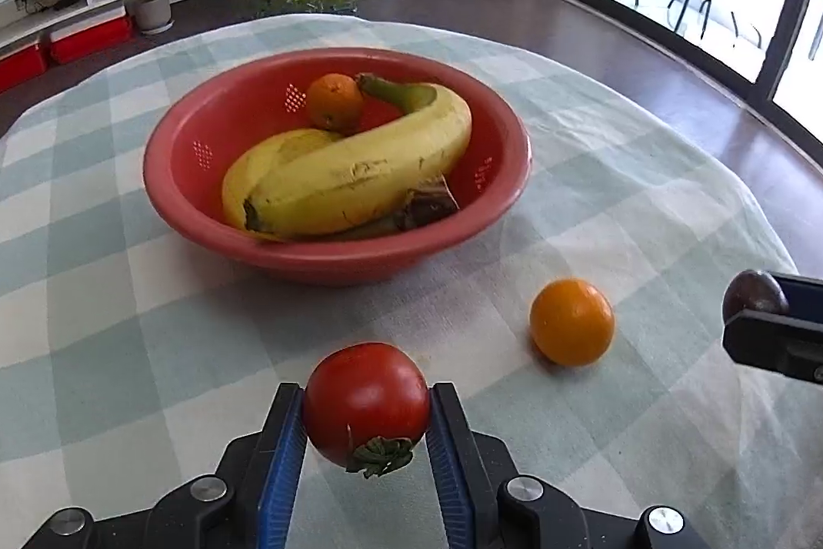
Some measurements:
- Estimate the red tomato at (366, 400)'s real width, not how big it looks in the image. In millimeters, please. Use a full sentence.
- Width-wise, the red tomato at (366, 400) comes in at 30 mm.
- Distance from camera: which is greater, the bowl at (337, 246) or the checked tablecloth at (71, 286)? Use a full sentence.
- From the camera's viewpoint, the farther of the bowl at (337, 246) and the checked tablecloth at (71, 286) is the checked tablecloth.
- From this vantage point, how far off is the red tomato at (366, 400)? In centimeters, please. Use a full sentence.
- From the lens, the red tomato at (366, 400) is about 10.3 cm away.
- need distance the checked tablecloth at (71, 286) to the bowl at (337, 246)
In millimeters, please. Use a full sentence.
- The distance separating the checked tablecloth at (71, 286) and the bowl at (337, 246) is roughly 163 mm.
